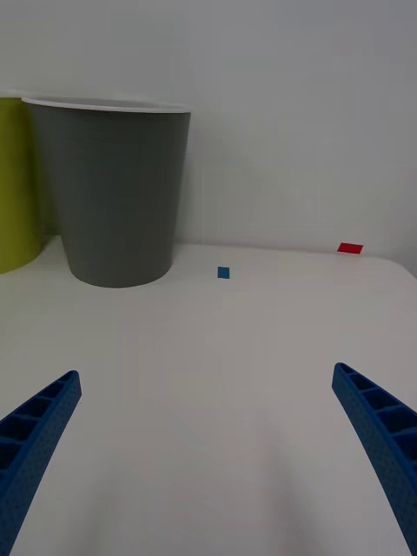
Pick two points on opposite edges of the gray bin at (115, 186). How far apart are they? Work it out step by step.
True size ≈ 27.7 cm
Edges: (100, 285), (107, 101)
Size in pixels = √((107 - 100)² + (285 - 101)²) = 184 px
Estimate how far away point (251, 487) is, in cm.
25.1
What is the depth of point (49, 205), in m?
0.571
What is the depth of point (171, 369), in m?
0.350
